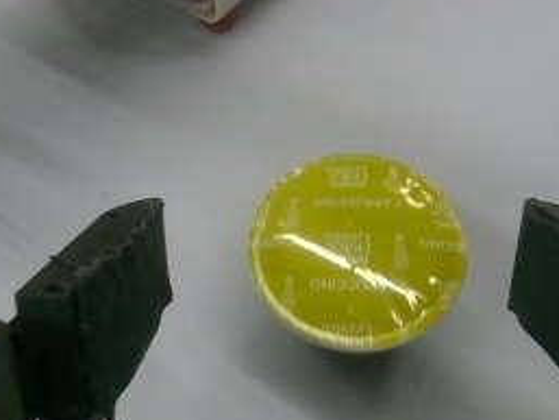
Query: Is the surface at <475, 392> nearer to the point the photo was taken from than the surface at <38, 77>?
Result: Yep
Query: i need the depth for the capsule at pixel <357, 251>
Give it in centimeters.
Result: Approximately 12.3 cm
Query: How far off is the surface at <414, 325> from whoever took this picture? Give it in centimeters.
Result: Approximately 11.4 cm
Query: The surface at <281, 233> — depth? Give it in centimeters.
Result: Approximately 12.8 cm
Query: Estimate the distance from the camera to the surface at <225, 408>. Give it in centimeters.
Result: Approximately 13.5 cm
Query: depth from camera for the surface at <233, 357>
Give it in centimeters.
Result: Approximately 14.2 cm
